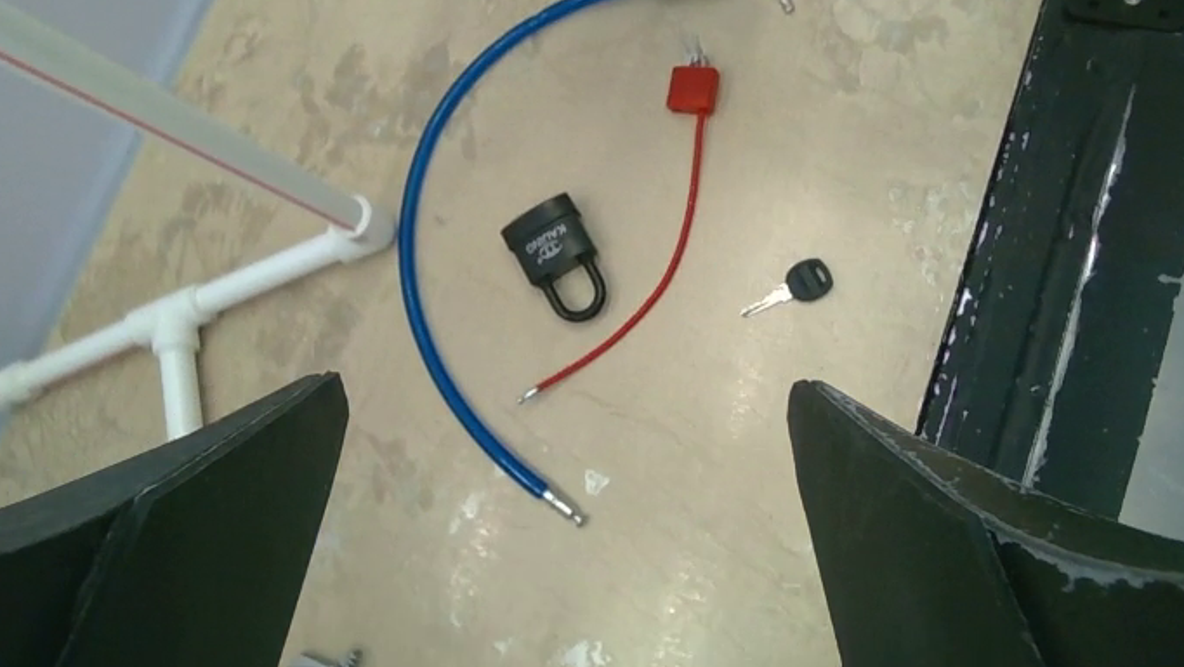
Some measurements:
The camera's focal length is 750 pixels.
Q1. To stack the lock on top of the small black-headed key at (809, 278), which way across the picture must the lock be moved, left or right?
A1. right

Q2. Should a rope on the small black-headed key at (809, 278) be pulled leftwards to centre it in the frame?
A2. yes

